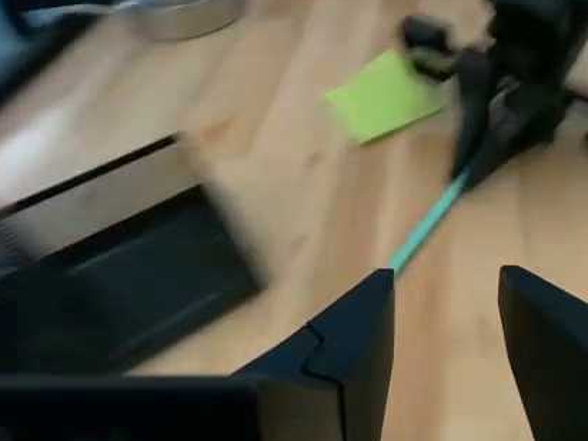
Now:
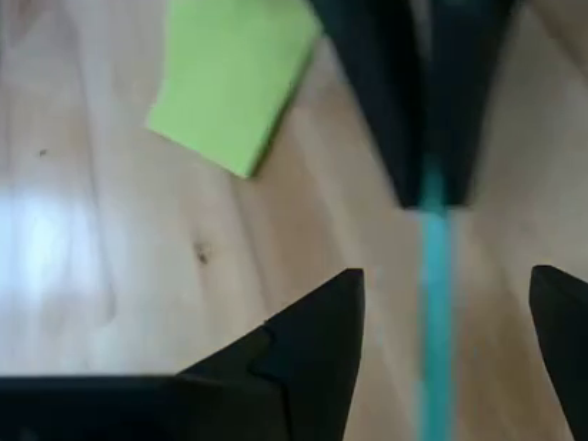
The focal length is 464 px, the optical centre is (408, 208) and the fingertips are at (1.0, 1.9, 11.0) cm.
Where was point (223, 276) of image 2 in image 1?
[318, 173]
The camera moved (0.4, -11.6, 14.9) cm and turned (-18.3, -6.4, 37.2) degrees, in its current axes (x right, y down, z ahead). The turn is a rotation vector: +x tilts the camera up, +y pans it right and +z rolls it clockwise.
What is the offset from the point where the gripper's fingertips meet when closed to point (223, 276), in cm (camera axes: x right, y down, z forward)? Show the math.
Same point in image 1: (318, 173)
Lens distortion: small
Without the rotation = (318, 173) rotated by (18.3, 6.4, -37.2) degrees = (313, 78)
Parallax in y = 78 - 276 = -198 px
Pixels from centre = 78 - 208 = -130 px
Depth = (focal length * move down - pixels from centre * move ahead) / parallax = (464 * (-11.6) - (-130) * 14.9) / (-198) = (-5382.4 - (-1937)) / (-198) = -3445.4 / (-198) = 17.4 cm
Right of the camera = (x - centre x) * depth / focal length = (223 - 408) * 17.4 / 464 = -6.9 cm
Down from the camera = (y - centre y) * depth / focal length = (276 - 208) * 17.4 / 464 = 2.5 cm
From the fingertips = (right, down, depth) - fingertips = (-6.9, 2.5, 17.4) - (1.0, 1.9, 11.0) = (-7.9, 0.6, 6.4) cm
Would closing now pinch that exact spot? no
